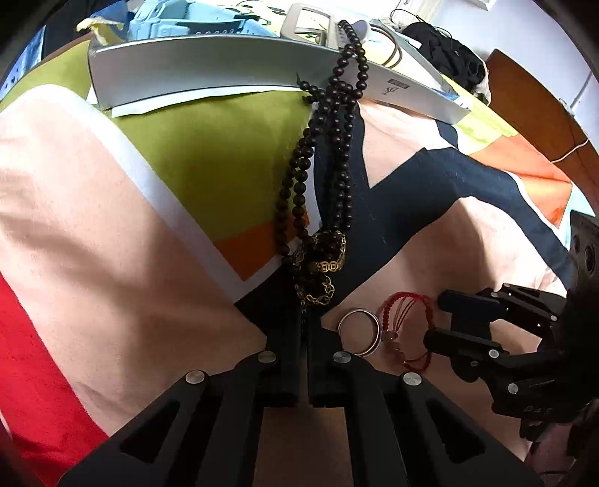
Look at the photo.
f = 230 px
**I'd like the distance from the camera to the surface at (160,266). Give it in centimeters.**
8.4

**Length of the straight line joining the surface at (458,123) and the grey shallow box at pixel (210,71)? Give it in centimeters. Write 'can't see it' for anything that's not in the picture.**
30.3

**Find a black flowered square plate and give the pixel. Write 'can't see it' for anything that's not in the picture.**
can't see it

**Point to the bedspread. Write 'can't see it' for anything that's not in the picture.**
(111,233)

